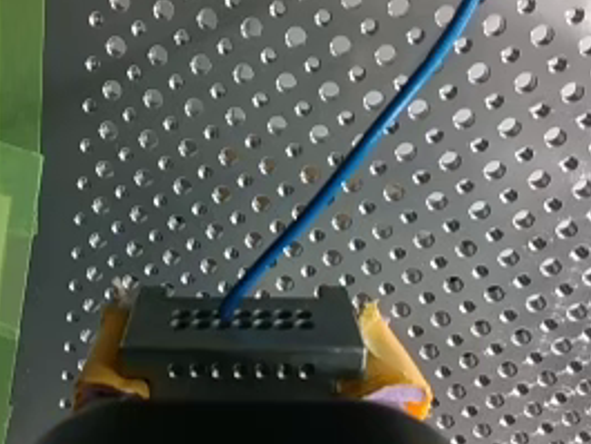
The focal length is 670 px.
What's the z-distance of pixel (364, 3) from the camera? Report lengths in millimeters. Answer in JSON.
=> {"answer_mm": 291}
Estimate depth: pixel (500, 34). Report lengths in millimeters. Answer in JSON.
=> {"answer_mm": 293}
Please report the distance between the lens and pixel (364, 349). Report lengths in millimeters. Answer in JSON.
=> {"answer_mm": 118}
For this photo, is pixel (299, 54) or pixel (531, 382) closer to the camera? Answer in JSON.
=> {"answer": "pixel (299, 54)"}
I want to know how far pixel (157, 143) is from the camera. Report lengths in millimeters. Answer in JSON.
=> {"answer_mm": 319}
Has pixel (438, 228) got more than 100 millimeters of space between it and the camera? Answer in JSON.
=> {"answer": true}
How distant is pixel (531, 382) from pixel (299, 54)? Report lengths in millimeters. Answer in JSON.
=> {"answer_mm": 205}
